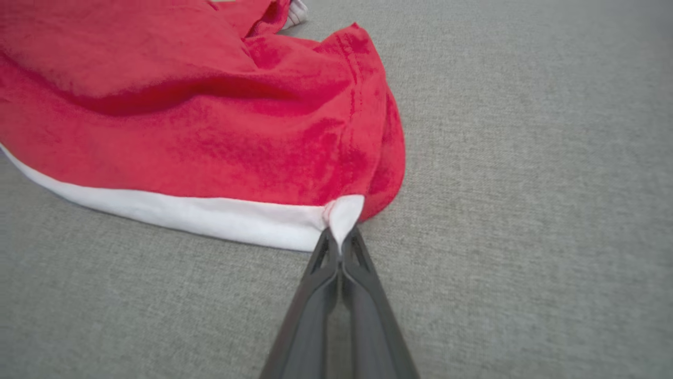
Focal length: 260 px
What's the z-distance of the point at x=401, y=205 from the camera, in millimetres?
Roughly 104 millimetres
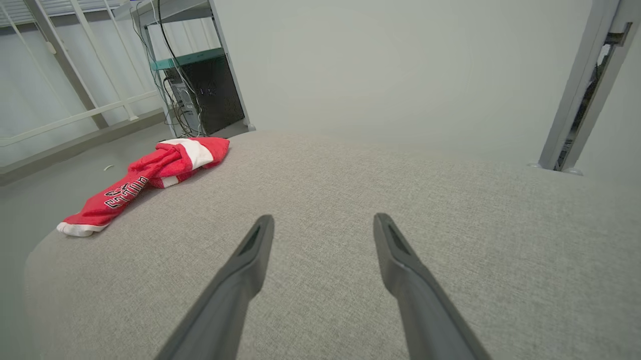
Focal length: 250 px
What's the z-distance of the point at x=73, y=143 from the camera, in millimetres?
Roughly 1639 millimetres
